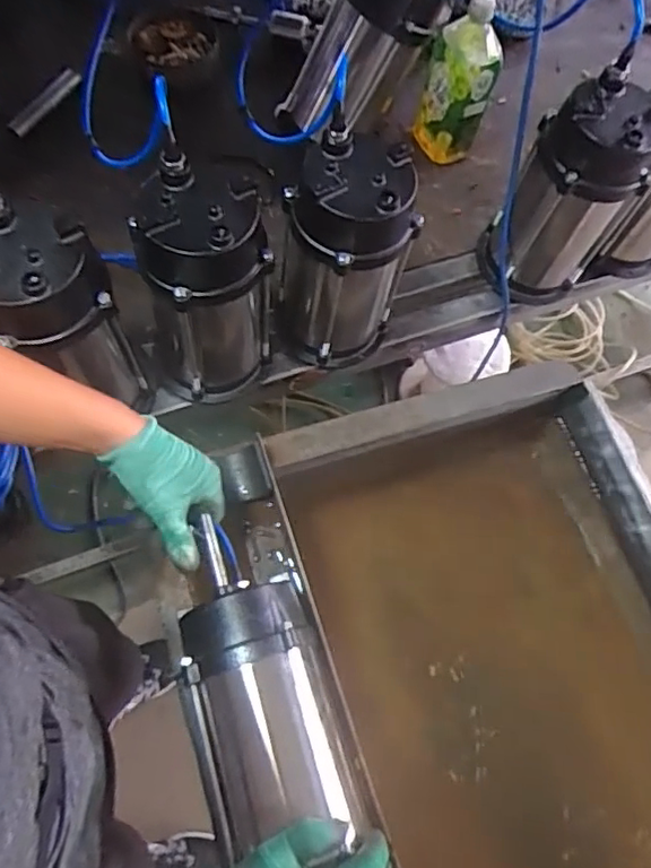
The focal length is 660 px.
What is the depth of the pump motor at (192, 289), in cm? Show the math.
Opposite edges: (175, 147), (229, 396)
Physical span: about 27.2 cm
Apparent span = sqrt((229 - 175)^2 + (396 - 147)^2) = 255 px
Distance from the camera = focal length * physical span / apparent span = 660 * 27.2 / 255 = 70.4 cm
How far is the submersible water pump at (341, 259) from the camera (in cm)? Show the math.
Opposite edges: (380, 137), (298, 359)
Physical span: about 26.3 cm
Apparent span = sqrt((380 - 298)^2 + (359 - 137)^2) = 237 px
Distance from the camera = focal length * physical span / apparent span = 660 * 26.3 / 237 = 73.2 cm
